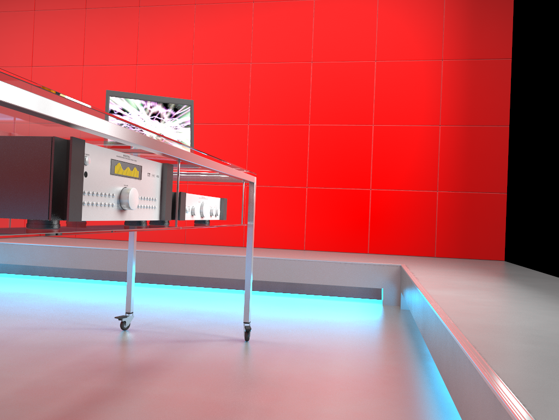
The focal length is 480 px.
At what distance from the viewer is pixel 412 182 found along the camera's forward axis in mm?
3708

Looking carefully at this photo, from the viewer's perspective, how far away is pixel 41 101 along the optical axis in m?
0.68

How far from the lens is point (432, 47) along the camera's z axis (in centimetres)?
370

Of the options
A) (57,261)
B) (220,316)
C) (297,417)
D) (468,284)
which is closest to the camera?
(297,417)

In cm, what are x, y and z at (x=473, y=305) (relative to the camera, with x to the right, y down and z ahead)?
(64, 31, 160)

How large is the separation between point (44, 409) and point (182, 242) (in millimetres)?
2804

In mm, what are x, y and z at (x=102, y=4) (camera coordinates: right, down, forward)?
(-1536, -1777, 4197)

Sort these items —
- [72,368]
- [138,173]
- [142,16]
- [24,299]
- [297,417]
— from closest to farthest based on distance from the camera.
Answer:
1. [138,173]
2. [297,417]
3. [72,368]
4. [24,299]
5. [142,16]

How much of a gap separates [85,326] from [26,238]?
2.23 meters

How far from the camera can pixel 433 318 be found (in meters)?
1.51

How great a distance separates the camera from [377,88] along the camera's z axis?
3768mm

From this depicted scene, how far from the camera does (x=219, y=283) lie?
11.0 ft

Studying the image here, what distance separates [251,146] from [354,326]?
2.01 metres

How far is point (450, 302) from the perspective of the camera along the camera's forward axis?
5.35 feet

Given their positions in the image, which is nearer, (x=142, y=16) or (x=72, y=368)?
(x=72, y=368)

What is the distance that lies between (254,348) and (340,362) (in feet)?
1.14

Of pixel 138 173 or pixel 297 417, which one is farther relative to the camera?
pixel 297 417

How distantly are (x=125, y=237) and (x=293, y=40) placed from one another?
7.05 feet

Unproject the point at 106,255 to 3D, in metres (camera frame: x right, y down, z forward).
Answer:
(-1.17, 0.31, 3.28)

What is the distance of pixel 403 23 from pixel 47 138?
11.4 ft

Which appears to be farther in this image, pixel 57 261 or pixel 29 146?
pixel 57 261

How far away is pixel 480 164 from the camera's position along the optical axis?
3.62 metres

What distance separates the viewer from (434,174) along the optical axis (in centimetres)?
368
